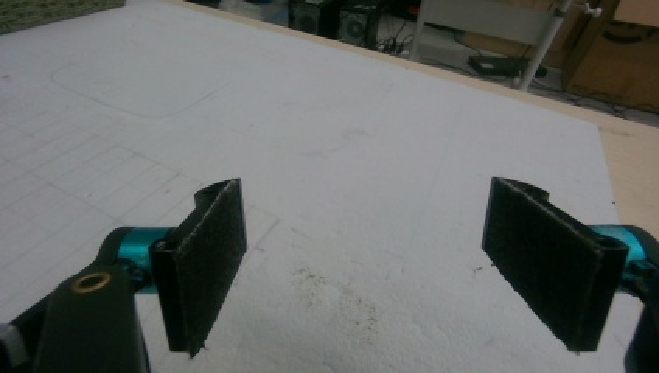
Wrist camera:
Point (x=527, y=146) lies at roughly 28.5 centimeters from the camera.
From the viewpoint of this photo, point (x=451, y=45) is 235.8 centimeters away.
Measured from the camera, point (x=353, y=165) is 24.6 centimeters away.
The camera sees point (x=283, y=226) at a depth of 19.9 centimeters.
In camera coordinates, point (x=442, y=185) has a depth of 23.8 centimeters.
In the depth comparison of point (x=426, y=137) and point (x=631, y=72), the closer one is point (x=426, y=137).
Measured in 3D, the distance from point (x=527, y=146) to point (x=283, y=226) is 22.1 centimeters.
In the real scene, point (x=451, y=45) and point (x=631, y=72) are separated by 102.0 centimeters, point to point.
